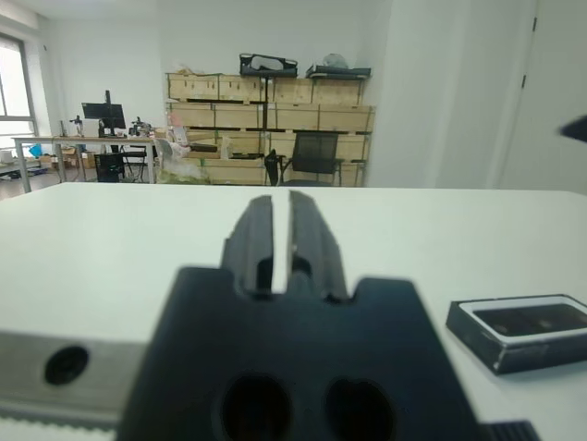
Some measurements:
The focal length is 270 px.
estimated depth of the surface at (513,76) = 2.53 m.
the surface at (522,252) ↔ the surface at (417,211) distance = 0.21 m.
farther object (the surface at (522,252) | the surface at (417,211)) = The surface at (417,211).
